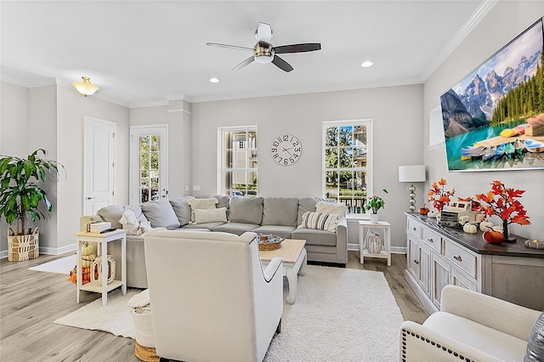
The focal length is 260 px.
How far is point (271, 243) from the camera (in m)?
2.980
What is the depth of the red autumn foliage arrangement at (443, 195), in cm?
262.3
